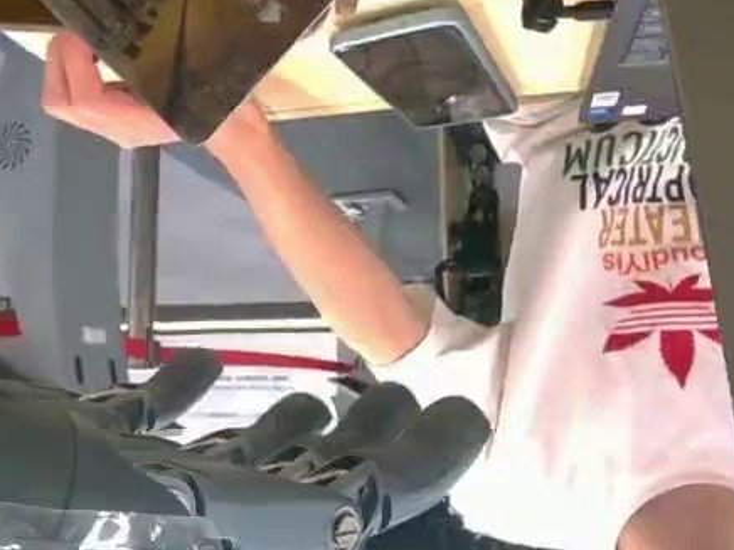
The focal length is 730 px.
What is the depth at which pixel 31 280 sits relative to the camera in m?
1.178

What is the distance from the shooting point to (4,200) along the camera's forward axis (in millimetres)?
1207

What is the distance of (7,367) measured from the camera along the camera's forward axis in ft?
3.869

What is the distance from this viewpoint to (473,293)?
76.58 inches
